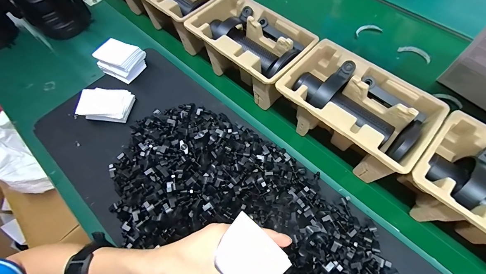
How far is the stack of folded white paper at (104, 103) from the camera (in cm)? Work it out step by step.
Edge pixels: (78, 102), (132, 107)
Actual size ≈ 10.8 cm
Apparent size = √((132 - 78)² + (107 - 102)²) = 54 px
Focal length ≈ 240 px
Depth = focal length × actual size / apparent size = 240 × 10.8 / 54 = 48.0 cm
